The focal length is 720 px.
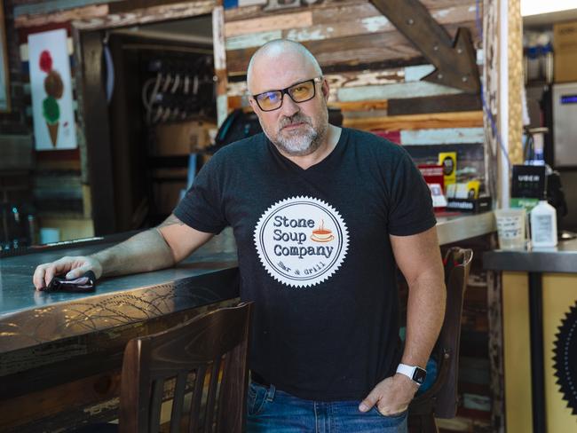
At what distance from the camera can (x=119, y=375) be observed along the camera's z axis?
2072mm

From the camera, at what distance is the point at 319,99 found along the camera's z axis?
6.02ft

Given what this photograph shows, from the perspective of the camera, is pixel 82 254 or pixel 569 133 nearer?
pixel 82 254

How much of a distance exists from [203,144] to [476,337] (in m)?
3.23

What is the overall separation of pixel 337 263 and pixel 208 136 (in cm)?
444

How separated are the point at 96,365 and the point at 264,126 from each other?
810mm

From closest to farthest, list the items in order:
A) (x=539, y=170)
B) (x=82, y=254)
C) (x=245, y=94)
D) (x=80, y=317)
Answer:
1. (x=80, y=317)
2. (x=82, y=254)
3. (x=539, y=170)
4. (x=245, y=94)

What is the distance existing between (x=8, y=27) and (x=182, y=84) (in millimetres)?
1720

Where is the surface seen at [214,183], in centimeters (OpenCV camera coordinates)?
(-20, -9, 193)

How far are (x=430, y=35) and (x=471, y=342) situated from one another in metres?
1.52

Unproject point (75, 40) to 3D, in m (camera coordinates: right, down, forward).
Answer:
(-1.42, -1.17, 4.81)

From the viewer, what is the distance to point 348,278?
1.77 meters

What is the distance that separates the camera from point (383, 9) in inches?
141

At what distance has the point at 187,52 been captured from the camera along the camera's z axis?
687 centimetres

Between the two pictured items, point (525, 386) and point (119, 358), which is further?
point (525, 386)

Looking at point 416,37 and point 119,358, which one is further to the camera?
point 416,37

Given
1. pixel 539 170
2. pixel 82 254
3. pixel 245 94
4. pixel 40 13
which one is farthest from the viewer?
pixel 40 13

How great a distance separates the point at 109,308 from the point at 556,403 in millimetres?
2334

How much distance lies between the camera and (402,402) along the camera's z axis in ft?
5.92

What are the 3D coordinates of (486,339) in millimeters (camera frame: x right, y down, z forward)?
(970, 604, 3553)

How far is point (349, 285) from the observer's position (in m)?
1.77

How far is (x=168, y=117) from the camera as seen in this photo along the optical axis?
634cm

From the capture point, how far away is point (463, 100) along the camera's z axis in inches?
139
